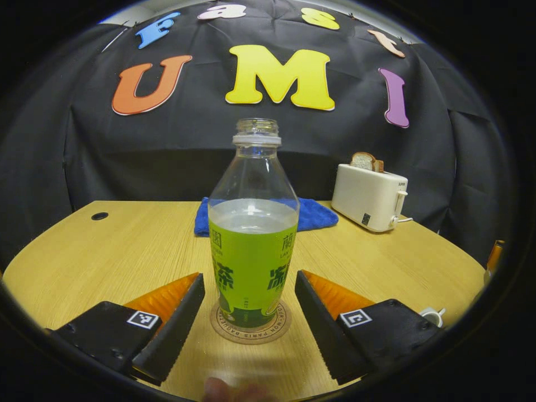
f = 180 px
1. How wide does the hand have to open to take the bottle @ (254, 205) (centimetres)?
5.3 cm
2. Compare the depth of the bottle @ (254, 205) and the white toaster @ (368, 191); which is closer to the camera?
the bottle
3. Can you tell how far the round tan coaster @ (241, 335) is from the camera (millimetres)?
124 mm
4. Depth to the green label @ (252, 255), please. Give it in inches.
3.9 in
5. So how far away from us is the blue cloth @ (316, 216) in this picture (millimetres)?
381 mm
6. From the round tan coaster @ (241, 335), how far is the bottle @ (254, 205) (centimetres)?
14.0 cm
